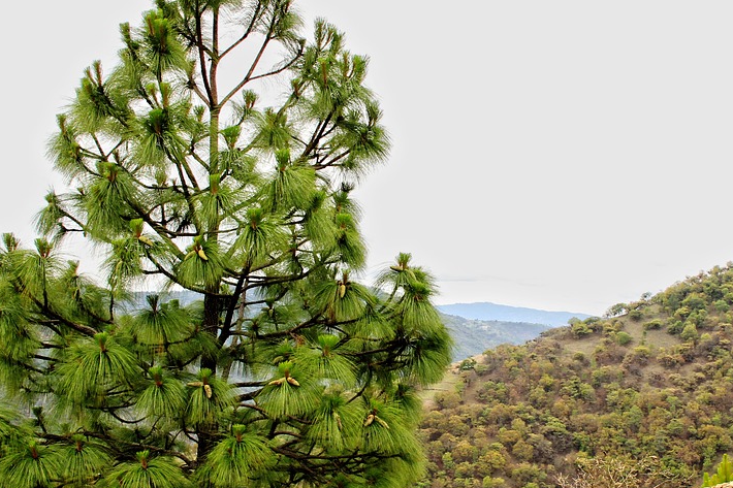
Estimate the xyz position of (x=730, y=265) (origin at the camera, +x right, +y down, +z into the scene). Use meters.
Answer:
(26.03, 1.56, 41.41)

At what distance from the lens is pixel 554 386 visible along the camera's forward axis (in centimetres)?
3010

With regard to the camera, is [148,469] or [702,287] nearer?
[148,469]

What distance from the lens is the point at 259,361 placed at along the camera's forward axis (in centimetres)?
518

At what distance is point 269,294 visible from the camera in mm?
5613

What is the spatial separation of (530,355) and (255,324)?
30.2 meters

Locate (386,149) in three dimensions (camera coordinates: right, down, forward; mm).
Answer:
(210, -851, 5791)

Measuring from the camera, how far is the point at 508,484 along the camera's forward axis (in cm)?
2272

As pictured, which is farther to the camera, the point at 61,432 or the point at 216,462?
the point at 61,432

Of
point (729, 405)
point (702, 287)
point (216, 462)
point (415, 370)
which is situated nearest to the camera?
point (216, 462)

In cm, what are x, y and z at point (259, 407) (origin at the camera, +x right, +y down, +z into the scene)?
(-73, 117, 468)

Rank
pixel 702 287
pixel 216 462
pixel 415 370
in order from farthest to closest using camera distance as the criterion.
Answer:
1. pixel 702 287
2. pixel 415 370
3. pixel 216 462

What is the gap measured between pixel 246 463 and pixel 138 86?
300 centimetres

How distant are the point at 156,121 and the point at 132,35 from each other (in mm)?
1184

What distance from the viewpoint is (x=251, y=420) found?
4827 millimetres

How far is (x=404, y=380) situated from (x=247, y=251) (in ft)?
5.51

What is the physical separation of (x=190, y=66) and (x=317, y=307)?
236 cm

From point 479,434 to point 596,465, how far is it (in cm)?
2196

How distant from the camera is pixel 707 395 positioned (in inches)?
1041

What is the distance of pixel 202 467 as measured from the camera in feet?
14.7

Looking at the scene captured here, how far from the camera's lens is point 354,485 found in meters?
4.90

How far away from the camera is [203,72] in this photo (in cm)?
594
